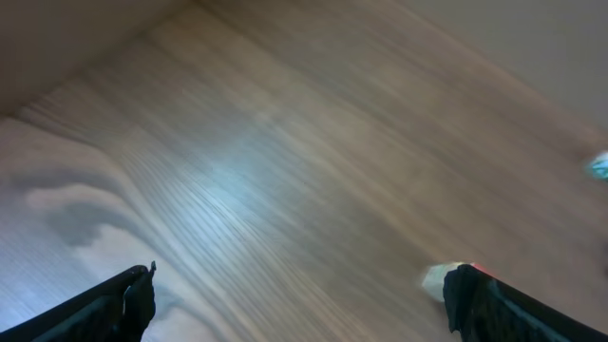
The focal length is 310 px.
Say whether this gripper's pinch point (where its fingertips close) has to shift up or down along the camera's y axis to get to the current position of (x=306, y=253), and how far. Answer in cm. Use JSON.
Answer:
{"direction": "down", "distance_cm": 6.4}

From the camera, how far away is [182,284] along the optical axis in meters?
0.340

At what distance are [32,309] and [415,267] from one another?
42.3cm

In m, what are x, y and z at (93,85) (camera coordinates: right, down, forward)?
(-0.289, -0.119, 0.418)

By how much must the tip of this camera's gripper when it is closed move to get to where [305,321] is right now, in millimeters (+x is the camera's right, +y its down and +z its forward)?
(2, 133, 248)

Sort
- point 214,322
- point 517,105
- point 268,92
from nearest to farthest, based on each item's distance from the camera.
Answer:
point 214,322 < point 268,92 < point 517,105

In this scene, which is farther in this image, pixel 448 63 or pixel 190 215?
pixel 448 63

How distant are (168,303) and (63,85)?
32.5 centimetres

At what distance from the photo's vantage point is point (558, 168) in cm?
47.8

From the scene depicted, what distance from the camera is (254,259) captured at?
36.1cm

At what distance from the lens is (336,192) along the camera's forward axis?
16.09 inches

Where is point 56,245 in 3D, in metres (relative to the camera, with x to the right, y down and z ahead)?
(-0.274, 0.081, 0.337)

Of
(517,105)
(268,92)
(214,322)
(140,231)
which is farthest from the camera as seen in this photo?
(517,105)

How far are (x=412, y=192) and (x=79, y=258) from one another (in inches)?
16.23

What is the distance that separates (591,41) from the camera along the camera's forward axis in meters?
0.444

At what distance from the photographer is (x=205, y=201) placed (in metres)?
0.378

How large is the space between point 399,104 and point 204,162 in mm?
305

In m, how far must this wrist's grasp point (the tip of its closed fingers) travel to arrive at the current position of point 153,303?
0.048

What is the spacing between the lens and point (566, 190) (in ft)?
1.524

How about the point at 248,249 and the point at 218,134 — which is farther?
the point at 218,134

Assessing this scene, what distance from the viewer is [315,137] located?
437 mm

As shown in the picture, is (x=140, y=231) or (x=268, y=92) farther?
(x=268, y=92)

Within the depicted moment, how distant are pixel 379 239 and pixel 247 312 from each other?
18.0 cm

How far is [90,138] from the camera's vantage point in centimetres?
38.9

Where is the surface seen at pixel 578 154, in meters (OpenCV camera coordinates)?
(0.444, -0.029, 0.496)

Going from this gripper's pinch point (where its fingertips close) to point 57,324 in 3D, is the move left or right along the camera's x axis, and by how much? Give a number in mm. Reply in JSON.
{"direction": "left", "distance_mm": 48}

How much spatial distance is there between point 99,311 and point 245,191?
0.321 metres
